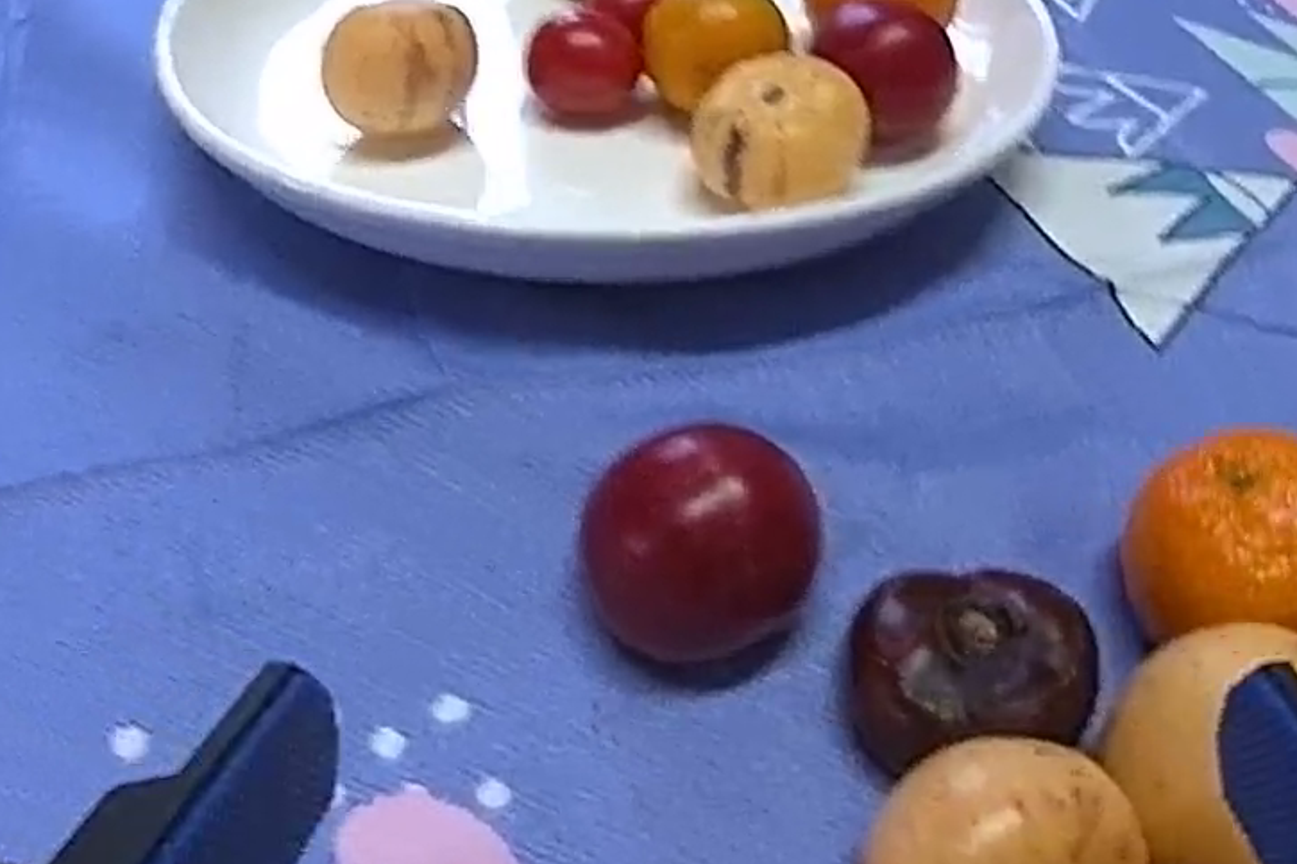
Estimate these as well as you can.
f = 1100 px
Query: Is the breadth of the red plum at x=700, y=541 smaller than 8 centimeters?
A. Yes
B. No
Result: A
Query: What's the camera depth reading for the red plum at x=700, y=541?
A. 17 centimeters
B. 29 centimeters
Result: A
